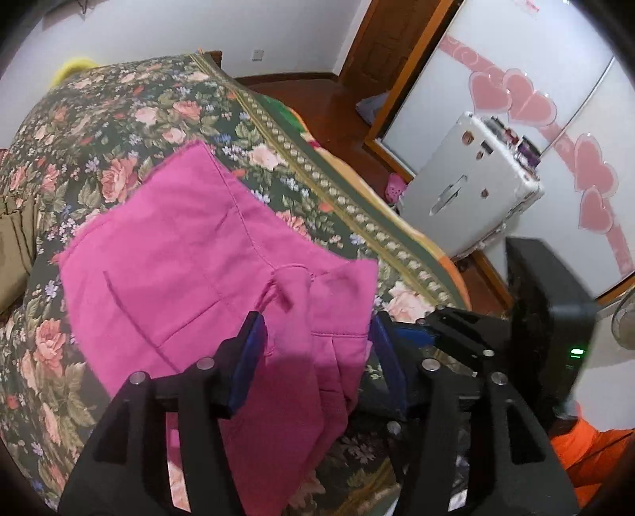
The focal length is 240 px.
which one is more distant the white suitcase at (468, 187) or point (516, 163) white suitcase at (468, 187)
Does the gap between the lens and point (437, 143) exceed 0.43m? yes
how much behind point (235, 230) is point (317, 152)
I need it in metres. A rough figure will do. 0.18
checking depth order, point (482, 316) or point (358, 152) nearer the camera? point (482, 316)
Tell me the distance from the viewpoint to point (251, 333). I need it in metres. A rough figure will do. 0.10
Tell me how far it is between point (437, 143) and the white suitcase at (468, 187). I need it in metres. A rough figure will do. 0.48
